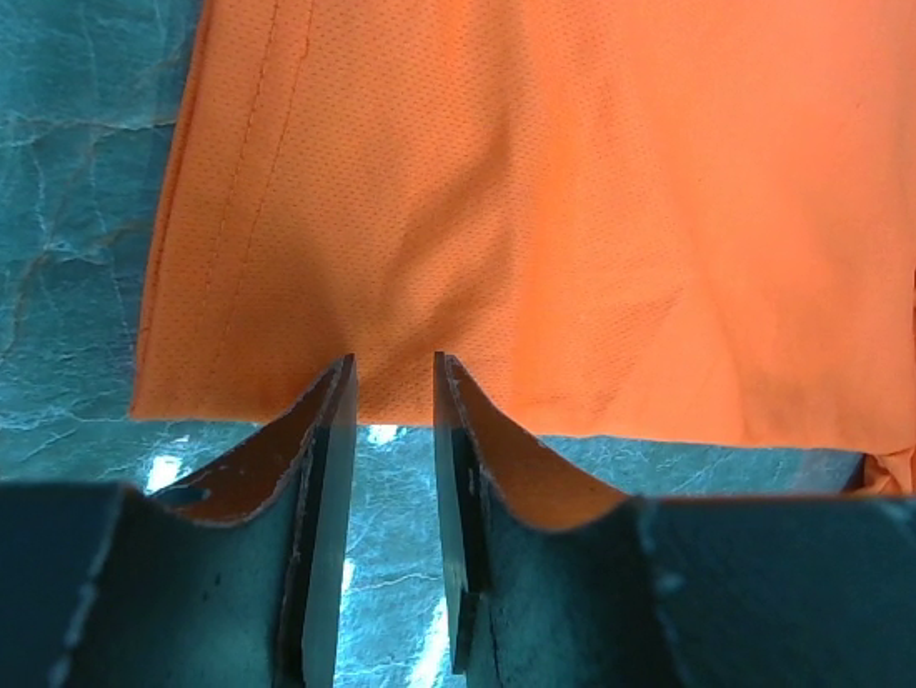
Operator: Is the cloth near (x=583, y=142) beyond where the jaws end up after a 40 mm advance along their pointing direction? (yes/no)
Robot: yes
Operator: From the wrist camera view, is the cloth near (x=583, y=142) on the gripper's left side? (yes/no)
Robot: no
